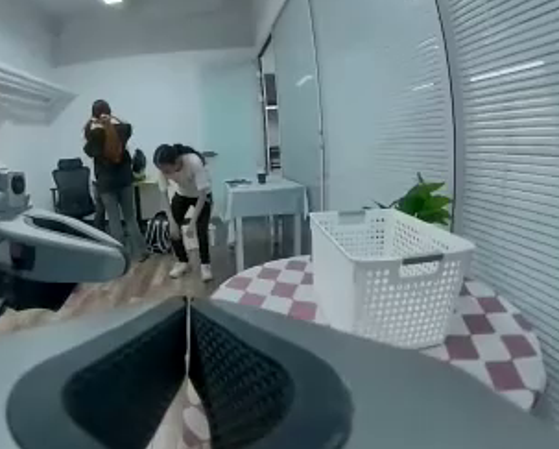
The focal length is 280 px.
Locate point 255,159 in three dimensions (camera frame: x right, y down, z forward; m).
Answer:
(-0.323, -0.921, 3.958)

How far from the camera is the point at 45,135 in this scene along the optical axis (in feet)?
9.809

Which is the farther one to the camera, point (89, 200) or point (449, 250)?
point (89, 200)

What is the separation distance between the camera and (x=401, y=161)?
119.1cm

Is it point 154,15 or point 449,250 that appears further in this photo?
point 154,15

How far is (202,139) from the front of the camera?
368.4 cm

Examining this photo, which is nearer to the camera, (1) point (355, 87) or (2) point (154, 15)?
(1) point (355, 87)

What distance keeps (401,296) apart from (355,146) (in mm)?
1173

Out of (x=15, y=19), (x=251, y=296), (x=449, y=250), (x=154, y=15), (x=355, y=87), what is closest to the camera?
(x=449, y=250)

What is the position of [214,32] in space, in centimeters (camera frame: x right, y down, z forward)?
(-80.2, -276.5, 335.7)

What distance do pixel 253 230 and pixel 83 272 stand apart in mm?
3618

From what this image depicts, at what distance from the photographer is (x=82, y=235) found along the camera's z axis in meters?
0.193

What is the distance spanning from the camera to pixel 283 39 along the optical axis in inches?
93.43

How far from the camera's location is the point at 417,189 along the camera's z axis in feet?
2.956

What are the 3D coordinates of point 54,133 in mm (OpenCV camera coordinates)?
(-3305, -1260, 3089)

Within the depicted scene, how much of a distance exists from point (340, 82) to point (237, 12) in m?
3.037

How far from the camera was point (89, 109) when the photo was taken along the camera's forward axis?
3.153 metres

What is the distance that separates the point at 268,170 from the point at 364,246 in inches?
128.88

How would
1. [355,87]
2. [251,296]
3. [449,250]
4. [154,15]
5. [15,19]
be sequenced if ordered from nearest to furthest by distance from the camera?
1. [449,250]
2. [251,296]
3. [355,87]
4. [15,19]
5. [154,15]

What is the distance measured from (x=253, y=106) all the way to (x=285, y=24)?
62.86 inches

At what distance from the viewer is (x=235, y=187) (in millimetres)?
2434

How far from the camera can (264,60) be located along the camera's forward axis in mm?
3573

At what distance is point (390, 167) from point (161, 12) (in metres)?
3.966
